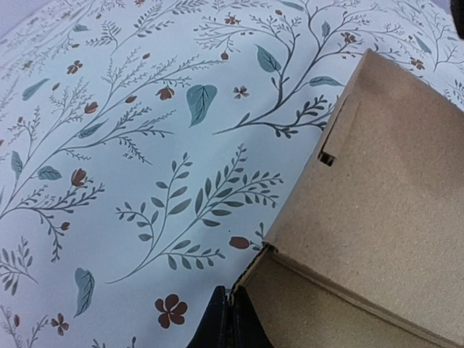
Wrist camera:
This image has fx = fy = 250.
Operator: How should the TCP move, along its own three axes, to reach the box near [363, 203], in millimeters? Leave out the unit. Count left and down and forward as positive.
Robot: [-44, -46, 0]
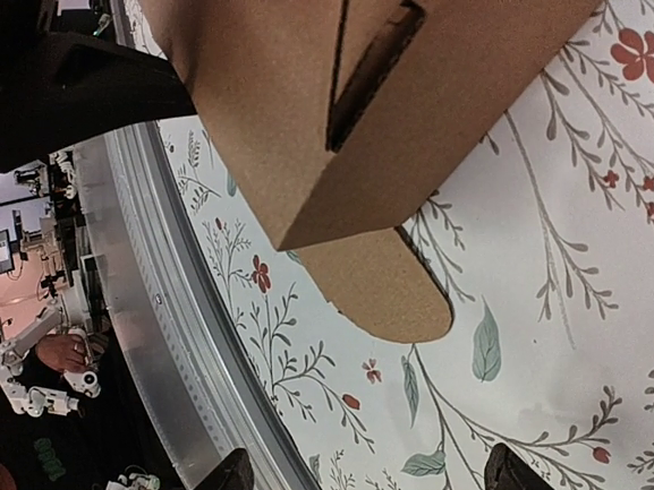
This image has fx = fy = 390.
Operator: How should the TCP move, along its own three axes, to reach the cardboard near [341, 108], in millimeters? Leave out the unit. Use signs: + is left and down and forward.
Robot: [5, -86, 7]
